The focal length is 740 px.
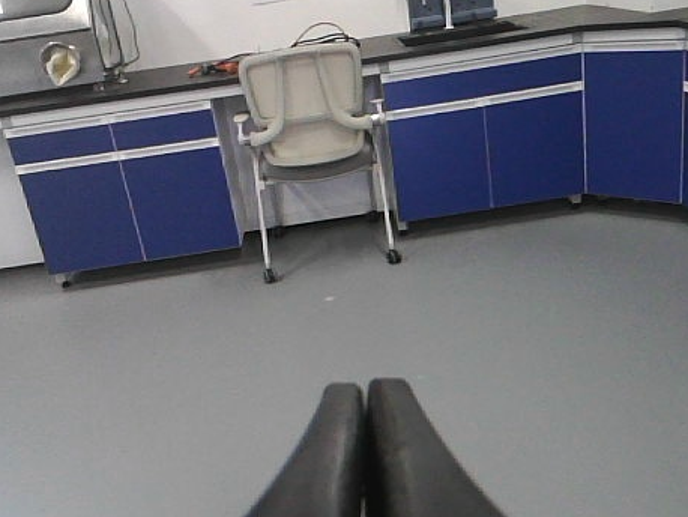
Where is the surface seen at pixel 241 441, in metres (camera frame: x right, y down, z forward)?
(-0.255, 0.453, 1.859)

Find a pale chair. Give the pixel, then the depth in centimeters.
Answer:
[308, 104], 257.4 centimeters

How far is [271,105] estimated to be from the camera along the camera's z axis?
257.5 centimetres

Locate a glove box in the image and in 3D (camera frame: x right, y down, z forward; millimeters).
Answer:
(6, 0), at (-1270, -973, 2838)

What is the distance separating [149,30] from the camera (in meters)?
3.289

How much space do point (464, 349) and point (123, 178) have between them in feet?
4.912

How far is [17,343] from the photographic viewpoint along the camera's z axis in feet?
8.648

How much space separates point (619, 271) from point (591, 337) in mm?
443

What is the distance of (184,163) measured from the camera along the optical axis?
2.827 m

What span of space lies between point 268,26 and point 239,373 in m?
1.793

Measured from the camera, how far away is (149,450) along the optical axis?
1.893 metres

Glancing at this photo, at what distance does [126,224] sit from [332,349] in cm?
114.1

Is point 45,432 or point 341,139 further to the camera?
point 341,139

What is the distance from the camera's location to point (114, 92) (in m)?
2.760

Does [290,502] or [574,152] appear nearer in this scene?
[290,502]

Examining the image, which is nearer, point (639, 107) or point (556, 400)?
point (556, 400)

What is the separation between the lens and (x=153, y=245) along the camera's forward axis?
115.96 inches

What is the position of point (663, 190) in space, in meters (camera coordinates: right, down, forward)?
(1.188, -0.254, 2.740)

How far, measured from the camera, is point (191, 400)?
2.080 metres
